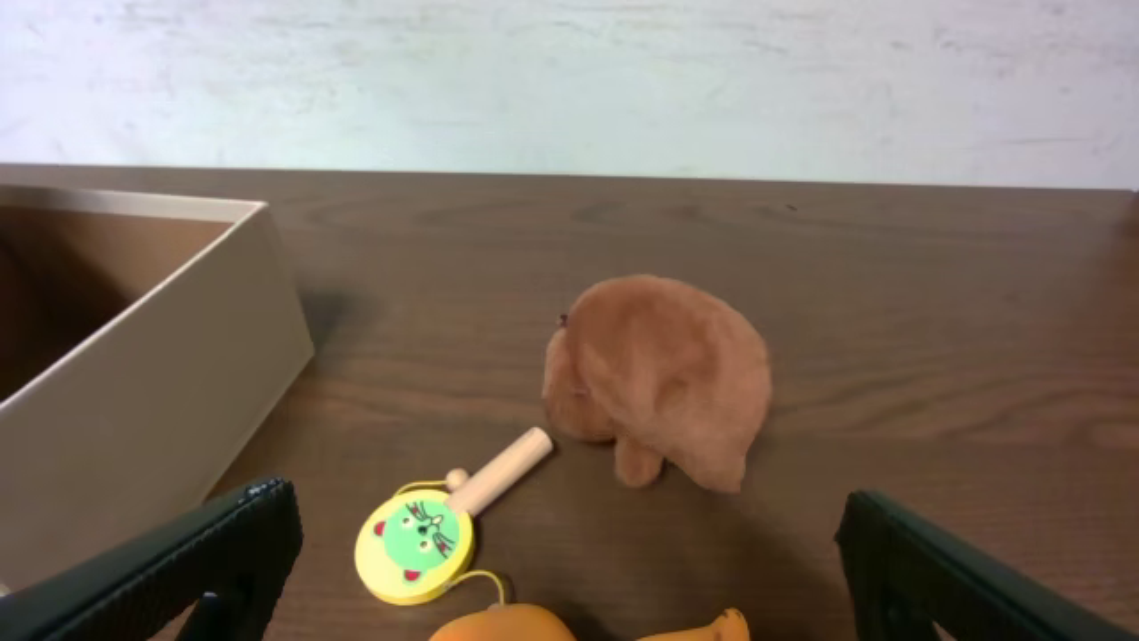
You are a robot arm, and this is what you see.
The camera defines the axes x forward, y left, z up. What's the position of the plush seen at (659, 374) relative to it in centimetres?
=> [24.6, -4.0, -2.4]
